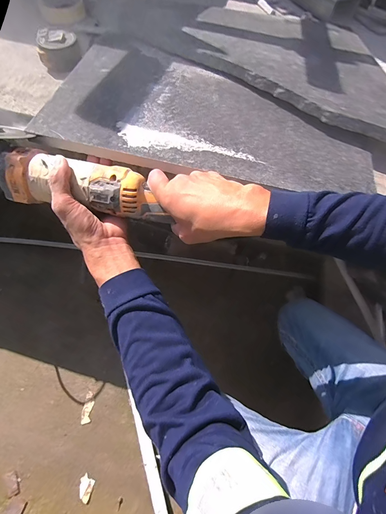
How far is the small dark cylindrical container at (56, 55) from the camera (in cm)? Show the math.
Edges: (59, 29), (59, 76)
Actual size: about 8.6 cm
Size in pixels = 76 - 29 = 47 px
Focal length: about 260 px
Depth = focal length * actual size / size in pixels = 260 * 8.6 / 47 = 47.6 cm
